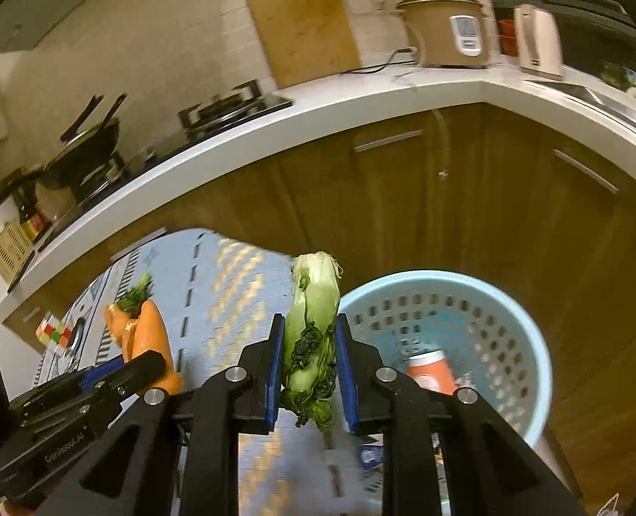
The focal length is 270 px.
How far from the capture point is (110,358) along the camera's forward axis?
24.8cm

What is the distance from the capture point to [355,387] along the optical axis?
0.074 meters

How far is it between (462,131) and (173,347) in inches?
24.54

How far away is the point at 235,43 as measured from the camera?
660mm

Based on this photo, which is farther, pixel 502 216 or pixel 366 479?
pixel 502 216

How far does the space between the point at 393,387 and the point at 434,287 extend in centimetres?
26.4

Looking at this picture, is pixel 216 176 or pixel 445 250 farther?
pixel 445 250

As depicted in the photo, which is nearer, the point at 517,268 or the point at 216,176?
the point at 216,176

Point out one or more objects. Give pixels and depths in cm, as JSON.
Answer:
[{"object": "vegetable stalk", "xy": [312, 325], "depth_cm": 11.1}, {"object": "basket", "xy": [526, 325], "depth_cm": 21.3}]

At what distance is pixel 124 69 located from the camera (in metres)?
0.577

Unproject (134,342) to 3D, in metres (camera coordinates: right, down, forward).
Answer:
(-0.122, 0.057, 0.143)

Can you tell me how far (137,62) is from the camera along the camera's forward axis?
0.582m

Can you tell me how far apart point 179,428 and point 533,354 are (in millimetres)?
293

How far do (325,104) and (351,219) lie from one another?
0.238 meters

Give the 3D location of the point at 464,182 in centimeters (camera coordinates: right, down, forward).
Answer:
(35.0, -18.0, 55.7)

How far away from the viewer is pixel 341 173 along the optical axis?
46.6 cm

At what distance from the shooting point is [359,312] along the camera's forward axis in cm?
32.2

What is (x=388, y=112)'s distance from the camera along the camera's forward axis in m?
0.397
